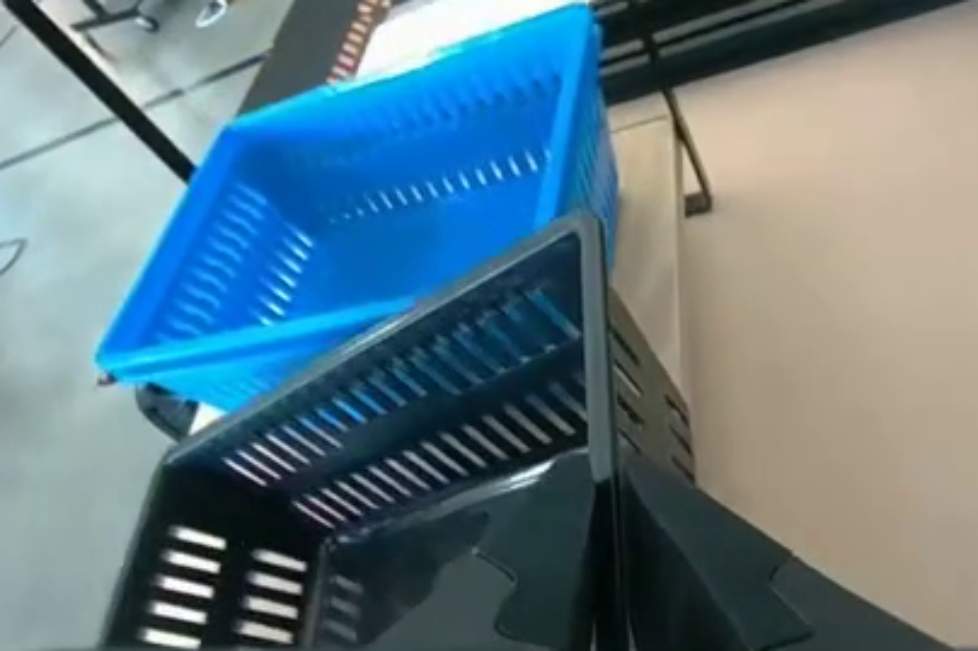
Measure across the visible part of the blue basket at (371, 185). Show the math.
Physical size ≈ 16.5 cm
Opposite edges: (121, 309), (603, 114)
Size in the image = √((603 - 121)² + (309 - 114)²) = 520 px
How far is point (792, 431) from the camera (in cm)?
24.5
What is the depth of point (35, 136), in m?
3.352
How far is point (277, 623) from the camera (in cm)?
20.4
